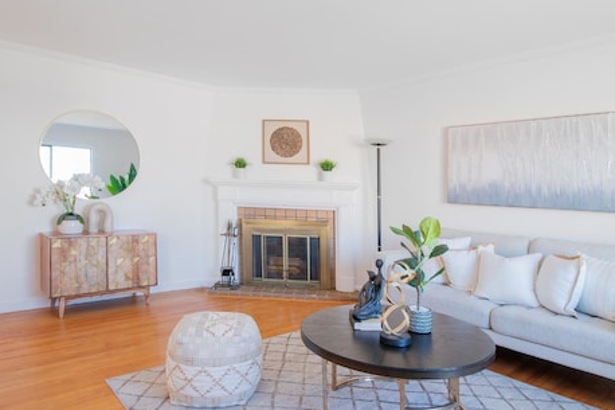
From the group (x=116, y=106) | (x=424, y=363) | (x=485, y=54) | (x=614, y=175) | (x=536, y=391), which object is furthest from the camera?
(x=116, y=106)

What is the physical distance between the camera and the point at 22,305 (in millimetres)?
4222

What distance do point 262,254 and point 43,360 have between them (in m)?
2.68

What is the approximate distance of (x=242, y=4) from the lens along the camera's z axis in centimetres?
287

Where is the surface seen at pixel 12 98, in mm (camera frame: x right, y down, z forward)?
(-2837, -1024, 4041)

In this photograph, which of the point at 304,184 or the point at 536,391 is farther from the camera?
the point at 304,184

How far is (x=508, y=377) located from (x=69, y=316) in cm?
383

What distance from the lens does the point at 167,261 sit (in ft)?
16.7

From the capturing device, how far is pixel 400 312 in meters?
2.46

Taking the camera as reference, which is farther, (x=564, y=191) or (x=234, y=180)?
(x=234, y=180)

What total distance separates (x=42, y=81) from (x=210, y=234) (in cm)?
244

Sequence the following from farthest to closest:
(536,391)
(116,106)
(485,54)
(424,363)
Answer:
(116,106)
(485,54)
(536,391)
(424,363)

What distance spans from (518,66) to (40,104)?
4.56 metres

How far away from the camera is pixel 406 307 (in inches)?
94.6

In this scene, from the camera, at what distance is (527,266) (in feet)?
10.4

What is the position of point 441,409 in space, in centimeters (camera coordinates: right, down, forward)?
(66, 100, 215)

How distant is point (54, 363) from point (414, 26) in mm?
3594

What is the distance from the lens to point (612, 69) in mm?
3232

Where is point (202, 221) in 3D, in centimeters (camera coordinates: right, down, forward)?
(-132, 19, 532)

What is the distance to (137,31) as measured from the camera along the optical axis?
11.2 ft

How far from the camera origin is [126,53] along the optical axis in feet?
13.2

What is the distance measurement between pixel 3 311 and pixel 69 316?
2.11 feet

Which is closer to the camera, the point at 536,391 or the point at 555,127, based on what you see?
the point at 536,391
